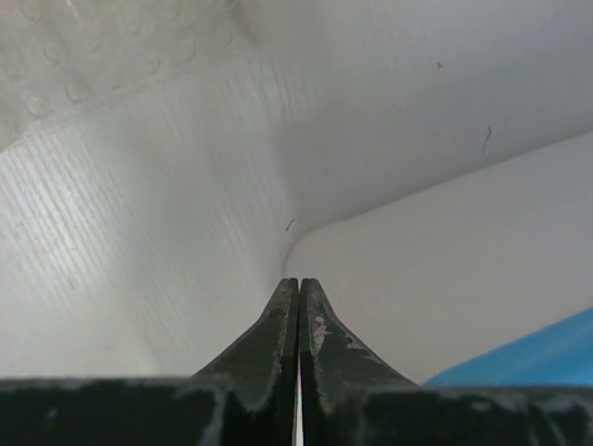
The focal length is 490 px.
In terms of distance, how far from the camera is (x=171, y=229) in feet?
0.858

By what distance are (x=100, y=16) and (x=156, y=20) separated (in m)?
0.024

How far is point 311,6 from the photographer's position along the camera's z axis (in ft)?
0.803

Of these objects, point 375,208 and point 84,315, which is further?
point 375,208

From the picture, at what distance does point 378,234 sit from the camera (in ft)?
0.822

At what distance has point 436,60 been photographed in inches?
10.80

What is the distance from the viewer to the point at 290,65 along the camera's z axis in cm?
25.2

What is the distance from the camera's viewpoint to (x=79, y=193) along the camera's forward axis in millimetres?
242

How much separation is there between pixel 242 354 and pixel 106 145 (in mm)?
182

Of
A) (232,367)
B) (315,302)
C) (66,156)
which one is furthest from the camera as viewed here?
(66,156)

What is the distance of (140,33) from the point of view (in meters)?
0.225

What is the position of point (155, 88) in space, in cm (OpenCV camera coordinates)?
(-6.8, -6.5, 23.6)

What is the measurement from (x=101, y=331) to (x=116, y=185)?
8.4 centimetres

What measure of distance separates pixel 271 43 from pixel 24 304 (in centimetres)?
18.4

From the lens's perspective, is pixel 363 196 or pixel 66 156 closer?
pixel 66 156

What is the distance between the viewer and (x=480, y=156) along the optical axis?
1.000 ft

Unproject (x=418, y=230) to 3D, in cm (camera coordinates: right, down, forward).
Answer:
(6.0, 0.4, 23.7)

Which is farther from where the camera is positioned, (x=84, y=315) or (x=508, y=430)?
(x=84, y=315)

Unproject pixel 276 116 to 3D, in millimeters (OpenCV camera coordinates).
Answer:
(-10, -56, 258)

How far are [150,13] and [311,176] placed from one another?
0.115m

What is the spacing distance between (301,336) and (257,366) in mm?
21

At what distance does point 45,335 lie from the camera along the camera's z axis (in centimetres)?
26.1

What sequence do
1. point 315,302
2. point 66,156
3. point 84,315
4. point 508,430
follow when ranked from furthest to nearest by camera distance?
point 84,315
point 66,156
point 315,302
point 508,430
